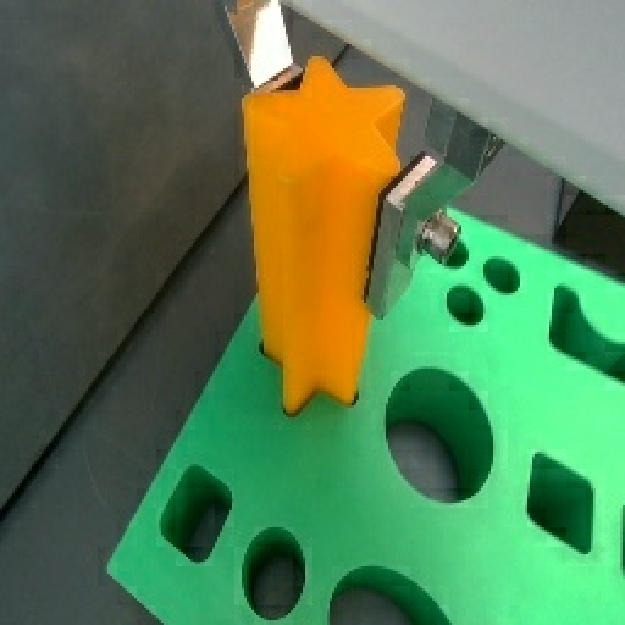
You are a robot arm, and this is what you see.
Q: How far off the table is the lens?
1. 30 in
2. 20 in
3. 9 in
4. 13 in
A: 3.
